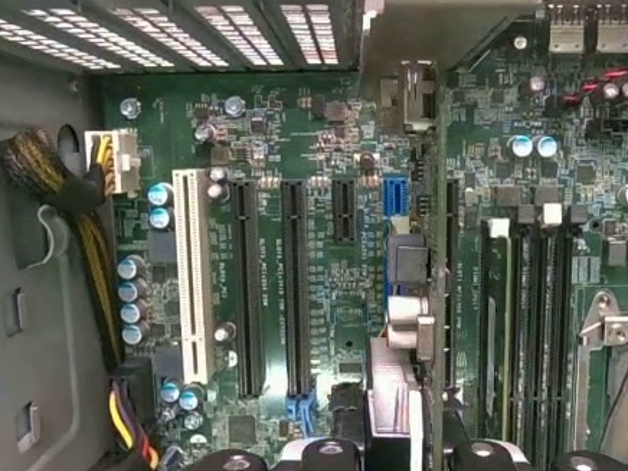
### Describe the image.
The inside of a desktop computer, with a green motherboard carrying expansion slots, capacitors and memory slots, bundled cables on the left, and gripper parts along the bottom edge.

### If I'm looking through this camera, how far away is the point at (192, 274) in inches? Number only.
9.0

### Tell me how far into the scene the green motherboard near (334, 133) sits, measured from the camera. Measure in inches. Number only.
9.0

### Find which of the point at (117, 225) and the spot near (425, 104) lies farther from the camera.
point at (117, 225)

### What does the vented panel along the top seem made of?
Grey metal

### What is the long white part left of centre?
It is a long white expansion slot on the circuit board.

